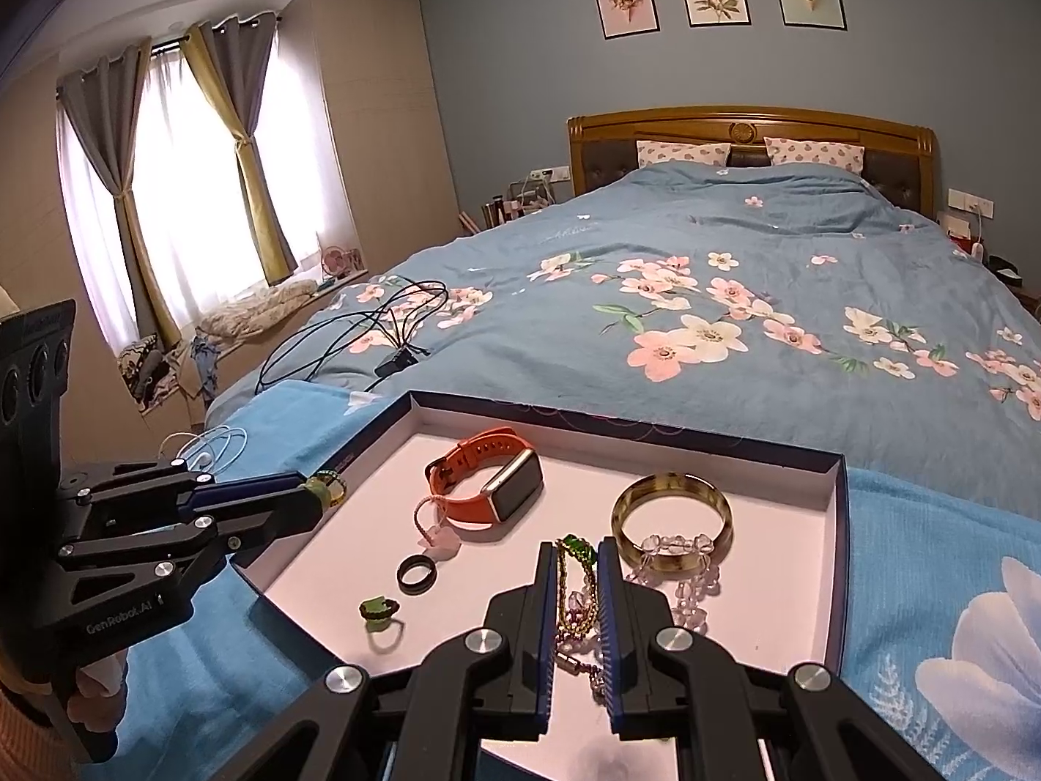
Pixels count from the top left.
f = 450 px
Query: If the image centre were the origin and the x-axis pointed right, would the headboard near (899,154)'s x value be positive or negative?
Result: positive
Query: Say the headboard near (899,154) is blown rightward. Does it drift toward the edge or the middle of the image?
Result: the edge
